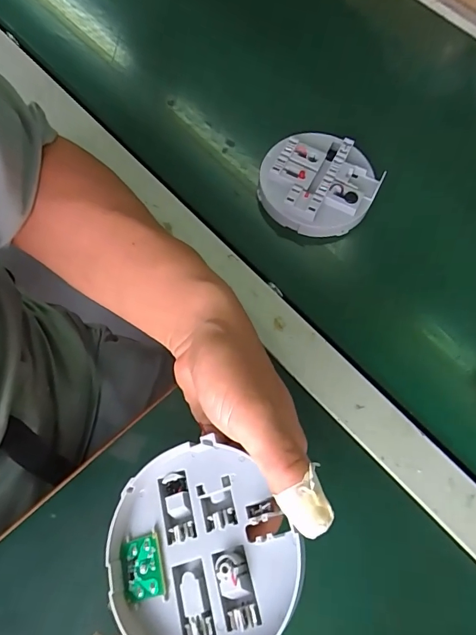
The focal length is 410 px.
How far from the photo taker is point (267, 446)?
192mm

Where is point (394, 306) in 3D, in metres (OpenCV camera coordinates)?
(0.266, -0.017, 0.690)

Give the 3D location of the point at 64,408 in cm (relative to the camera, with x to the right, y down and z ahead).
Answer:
(-16.6, 8.8, 39.6)

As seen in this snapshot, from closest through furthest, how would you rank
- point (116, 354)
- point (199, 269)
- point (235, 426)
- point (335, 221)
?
point (235, 426)
point (199, 269)
point (335, 221)
point (116, 354)

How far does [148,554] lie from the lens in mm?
217

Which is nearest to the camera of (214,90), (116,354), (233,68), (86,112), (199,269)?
(199,269)

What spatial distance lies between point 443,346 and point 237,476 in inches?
22.85

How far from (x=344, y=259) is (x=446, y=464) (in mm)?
442

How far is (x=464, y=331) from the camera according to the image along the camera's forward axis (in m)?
0.655

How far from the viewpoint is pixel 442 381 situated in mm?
714

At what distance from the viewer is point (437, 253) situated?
23.85 inches

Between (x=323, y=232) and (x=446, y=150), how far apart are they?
1.131 ft

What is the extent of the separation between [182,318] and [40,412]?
200 mm

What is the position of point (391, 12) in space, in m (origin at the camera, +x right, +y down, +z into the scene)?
(0.210, -0.413, 0.575)

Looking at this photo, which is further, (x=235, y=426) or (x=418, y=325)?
(x=418, y=325)

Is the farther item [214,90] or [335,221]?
[214,90]

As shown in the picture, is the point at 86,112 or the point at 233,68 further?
the point at 233,68

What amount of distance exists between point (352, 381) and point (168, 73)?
1.320m

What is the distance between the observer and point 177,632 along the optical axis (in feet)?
0.649

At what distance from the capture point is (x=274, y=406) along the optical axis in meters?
0.205

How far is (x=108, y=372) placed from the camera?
454 millimetres

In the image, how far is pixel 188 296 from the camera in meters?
0.255

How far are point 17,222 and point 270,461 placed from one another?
235 millimetres
